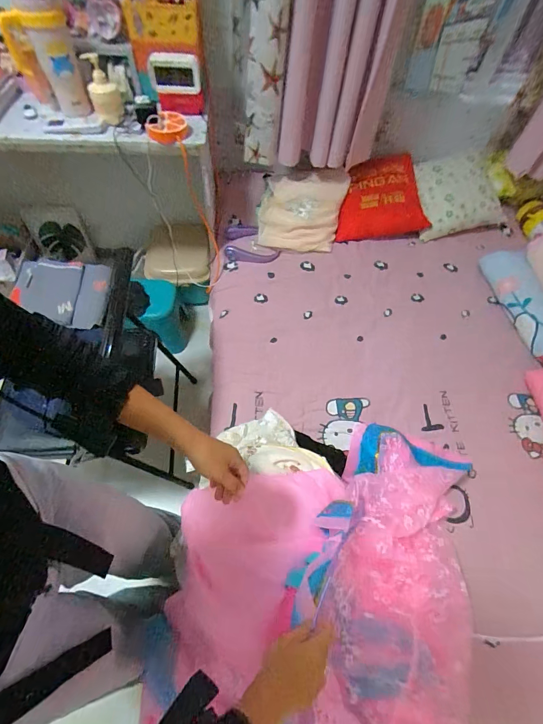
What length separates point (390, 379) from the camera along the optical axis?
109.6cm

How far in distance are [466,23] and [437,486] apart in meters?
2.217

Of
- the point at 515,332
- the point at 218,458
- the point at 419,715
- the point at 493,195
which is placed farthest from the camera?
the point at 493,195

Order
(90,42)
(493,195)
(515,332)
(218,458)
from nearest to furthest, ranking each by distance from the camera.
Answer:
(218,458) → (90,42) → (515,332) → (493,195)

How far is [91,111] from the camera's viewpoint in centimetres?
99.9

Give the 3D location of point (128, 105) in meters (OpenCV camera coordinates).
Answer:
(-0.456, -0.818, 1.082)

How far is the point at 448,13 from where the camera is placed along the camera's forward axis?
5.211ft

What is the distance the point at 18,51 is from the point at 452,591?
172.0cm

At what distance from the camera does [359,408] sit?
1.010 metres

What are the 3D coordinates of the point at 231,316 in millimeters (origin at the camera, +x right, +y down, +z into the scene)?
(-139, -160, 1191)

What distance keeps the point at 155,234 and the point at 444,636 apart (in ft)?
4.990

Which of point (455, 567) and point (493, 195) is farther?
point (493, 195)

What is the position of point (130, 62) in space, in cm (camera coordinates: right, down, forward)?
(-42.4, -89.6, 101.6)

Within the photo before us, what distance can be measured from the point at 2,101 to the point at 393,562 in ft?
5.282

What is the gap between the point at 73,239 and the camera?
1.642 meters

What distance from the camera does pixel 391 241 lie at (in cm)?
136.7

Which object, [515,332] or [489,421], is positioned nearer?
[489,421]

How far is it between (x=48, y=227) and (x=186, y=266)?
2.462ft

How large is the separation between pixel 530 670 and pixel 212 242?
4.841 ft

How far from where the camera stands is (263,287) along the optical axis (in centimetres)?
126.0

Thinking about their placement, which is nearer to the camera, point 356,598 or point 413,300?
point 356,598

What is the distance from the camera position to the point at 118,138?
39.21 inches

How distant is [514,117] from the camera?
122.5 cm
